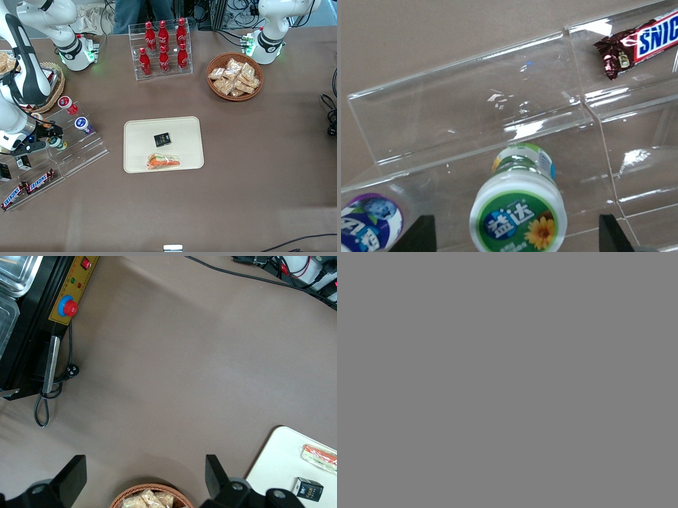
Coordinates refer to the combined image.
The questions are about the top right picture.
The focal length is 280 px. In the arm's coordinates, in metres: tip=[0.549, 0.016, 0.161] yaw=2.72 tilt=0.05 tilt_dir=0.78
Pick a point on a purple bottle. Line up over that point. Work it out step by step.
Purple bottle: pixel (353, 226)
Spot straight below the gripper: (520, 217)
Offset right in the picture ≈ -0.122 m
Offset up in the picture ≈ -0.026 m
Picture right, in the arm's axes = (cos(yaw), sin(yaw)) = (cos(2.72), sin(2.72)) = (-0.912, 0.409)
Picture up, in the arm's axes = (-sin(yaw), cos(yaw)) = (-0.409, -0.912)
Move = offset right × picture right + offset up × picture up = -0.122 × (-0.912, 0.409) + (-0.026) × (-0.409, -0.912) = (0.122, -0.026) m
Goal = tip + move = (0.549, 0.016) + (0.122, -0.026) = (0.671, -0.010) m
Length of the move = √(0.122² + (-0.026)²) = 0.125 m
Already lined up (within 0.02 m)? 0.125 ≥ 0.02, so no
